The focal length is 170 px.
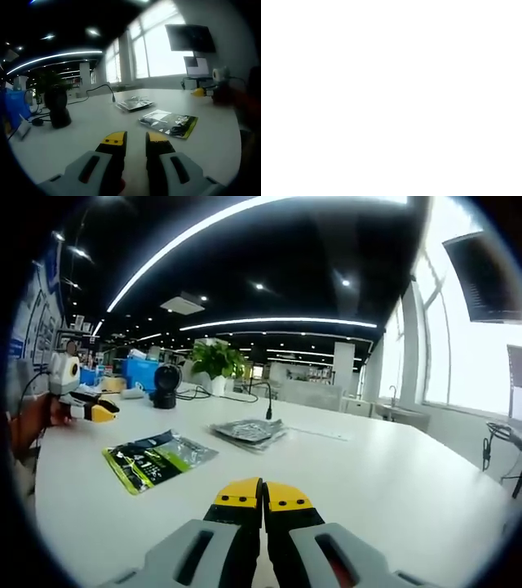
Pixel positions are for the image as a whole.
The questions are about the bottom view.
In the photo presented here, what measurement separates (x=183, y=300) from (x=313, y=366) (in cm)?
411.3

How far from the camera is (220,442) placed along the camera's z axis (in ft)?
1.025

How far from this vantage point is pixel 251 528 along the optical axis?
56 millimetres

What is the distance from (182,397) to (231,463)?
23.75 inches

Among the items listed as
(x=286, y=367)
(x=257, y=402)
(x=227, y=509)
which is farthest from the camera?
(x=286, y=367)

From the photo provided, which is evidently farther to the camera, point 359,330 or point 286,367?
point 286,367

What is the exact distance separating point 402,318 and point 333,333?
2.694 meters

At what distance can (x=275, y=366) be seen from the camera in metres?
5.239

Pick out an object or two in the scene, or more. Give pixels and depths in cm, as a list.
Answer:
- potted plant (215,362): 90.1 cm
- blue box (145,370): 62.2 cm

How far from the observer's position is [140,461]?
168 mm

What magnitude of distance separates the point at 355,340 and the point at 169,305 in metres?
5.493

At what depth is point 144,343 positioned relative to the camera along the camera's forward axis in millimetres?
5346

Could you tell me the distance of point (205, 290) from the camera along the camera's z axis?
3.123 meters

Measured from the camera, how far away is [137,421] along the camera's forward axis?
309 millimetres

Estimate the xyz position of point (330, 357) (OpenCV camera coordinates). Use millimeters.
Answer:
(1919, -1268, 5133)

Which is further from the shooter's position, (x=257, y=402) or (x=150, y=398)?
(x=257, y=402)

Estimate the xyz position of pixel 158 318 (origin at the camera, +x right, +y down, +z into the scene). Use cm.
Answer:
(-375.8, -263.0, 445.0)

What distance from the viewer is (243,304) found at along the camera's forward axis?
3.757 metres
